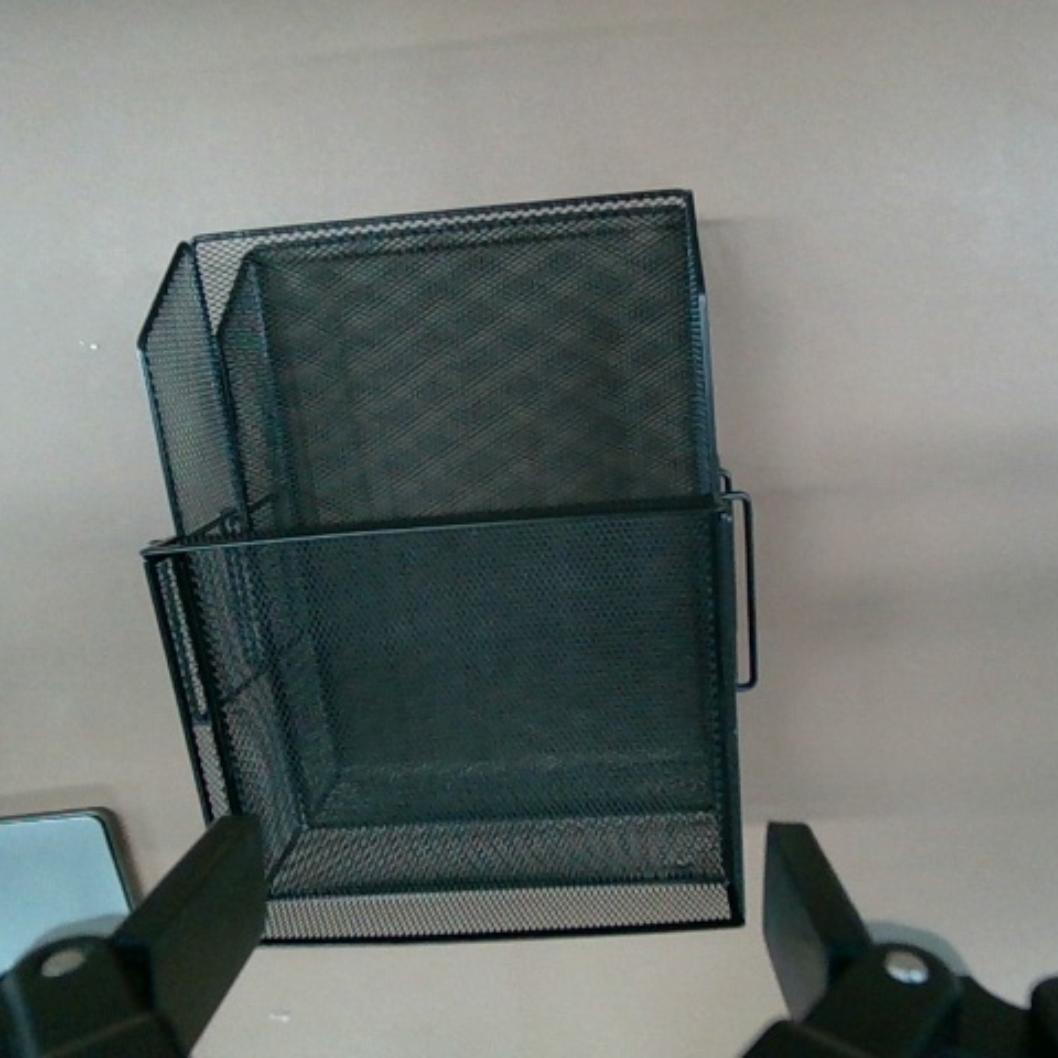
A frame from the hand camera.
How wide is the basket at column 444, row 583 from the gripper's point of view?
A: 2.4cm
B: 25.2cm
C: 5.3cm
D: 11.6cm

B: 25.2cm

Can you estimate how long the basket at column 444, row 583 is?
A: 36.5cm
B: 71.6cm

A: 36.5cm

Depth estimate for the basket at column 444, row 583, please.
A: 51.3cm
B: 83.8cm

A: 51.3cm

